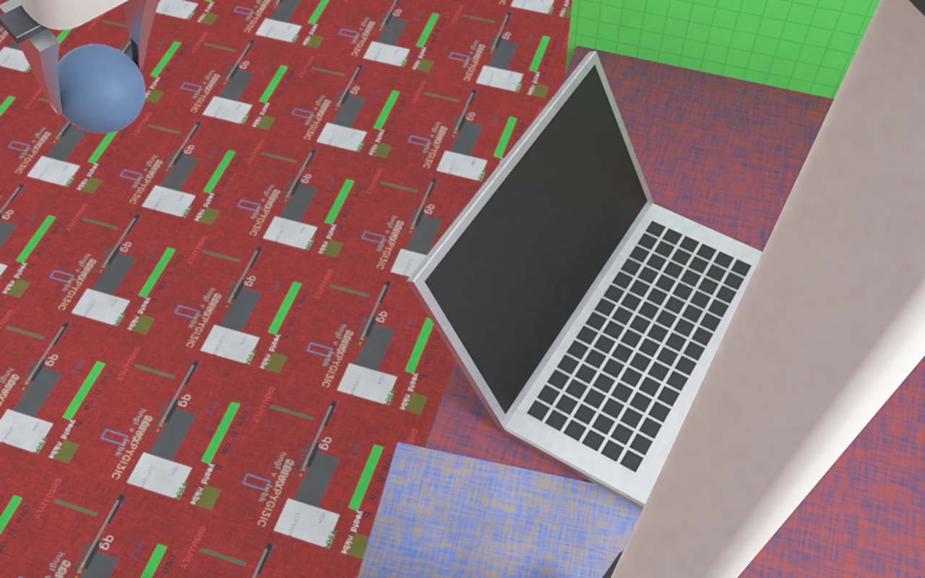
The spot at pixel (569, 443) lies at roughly 86.0 cm from the camera.
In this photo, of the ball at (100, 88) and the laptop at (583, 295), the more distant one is the laptop.
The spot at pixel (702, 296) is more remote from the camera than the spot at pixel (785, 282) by 65.9 cm.
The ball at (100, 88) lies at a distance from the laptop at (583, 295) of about 50.4 cm.
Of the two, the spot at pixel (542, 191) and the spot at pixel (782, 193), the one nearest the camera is the spot at pixel (542, 191).
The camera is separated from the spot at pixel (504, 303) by 84.6 cm.
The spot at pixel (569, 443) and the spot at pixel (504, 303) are 14.0 cm apart.
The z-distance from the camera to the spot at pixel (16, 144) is 217.5 cm.
